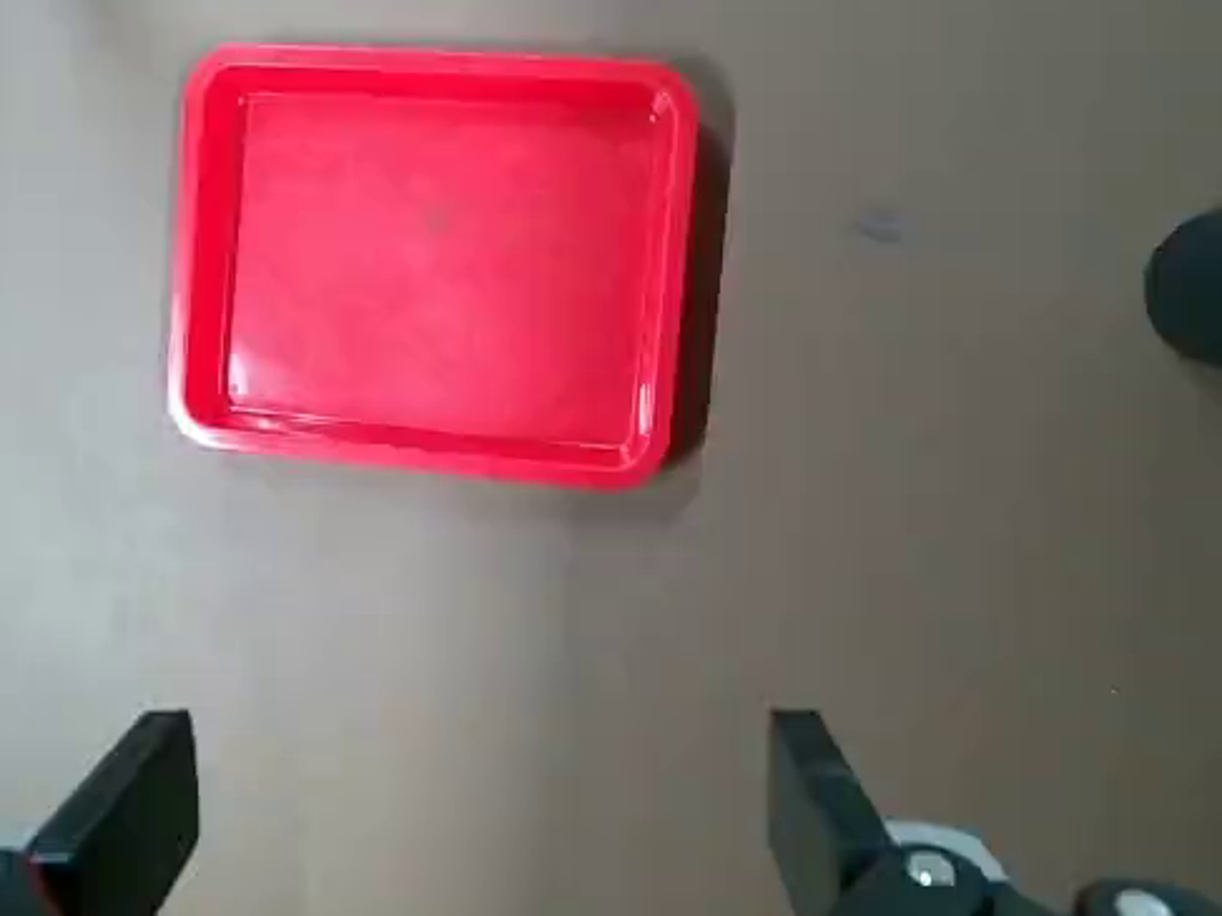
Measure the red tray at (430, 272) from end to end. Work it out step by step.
Physical size ≈ 32.9 cm
Endpoints: (177, 243), (680, 279)
Size in the image = √((680 − 177)² + (279 − 243)²) = 504 px
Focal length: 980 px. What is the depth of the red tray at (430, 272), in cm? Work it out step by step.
Depth = focal length × physical size / size in the image = 980 × 32.9 / 504 = 64.0 cm
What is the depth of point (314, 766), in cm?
67.2
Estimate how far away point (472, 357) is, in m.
0.644
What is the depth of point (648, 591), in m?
0.636
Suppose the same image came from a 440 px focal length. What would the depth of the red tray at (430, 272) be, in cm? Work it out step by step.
Depth = focal length × physical size / size in the image = 440 × 32.9 / 504 = 28.7 cm
